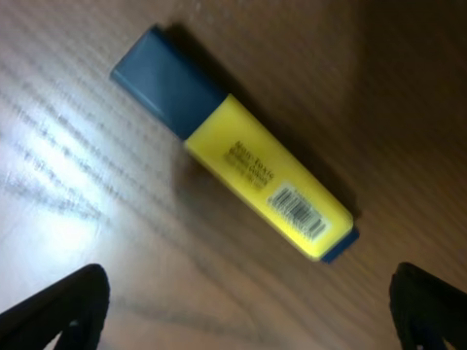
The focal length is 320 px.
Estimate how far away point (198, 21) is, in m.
0.12
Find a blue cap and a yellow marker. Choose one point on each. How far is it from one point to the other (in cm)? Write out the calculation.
Blue cap: pixel (162, 79), depth ≈ 10.5 cm
Yellow marker: pixel (232, 144), depth ≈ 11.5 cm
Offset across the image ≈ 3.1 cm
Depth offset = 11.5 - 10.5 = 1.0 cm
Straight-line distance = √(offset across the image² + depth offset²) = √(3.1² + 1.0²) = 3.3 cm
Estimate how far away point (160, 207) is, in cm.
13.5
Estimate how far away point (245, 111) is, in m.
0.12
